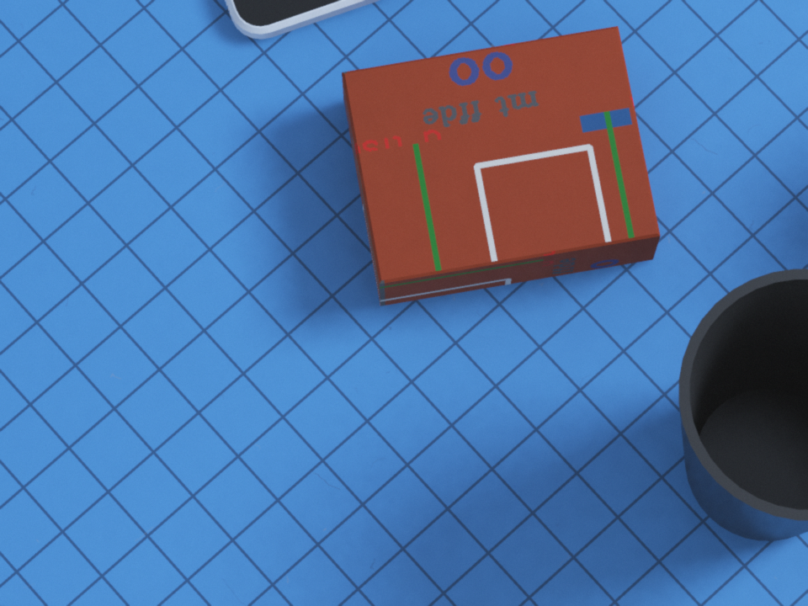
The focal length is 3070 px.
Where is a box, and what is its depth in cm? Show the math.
Pixel: (500, 166)
Endpoints: (359, 189), (641, 141)
Span in the image = sqrt((641 - 359)**2 + (189 - 141)**2) = 286 px
Physical span ~ 8.6 cm
Depth = focal length * physical span / span in the image = 3070 * 8.6 / 286 = 92.3 cm
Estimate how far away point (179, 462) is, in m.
0.935
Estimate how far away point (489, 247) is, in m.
0.919
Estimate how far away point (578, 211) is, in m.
0.921
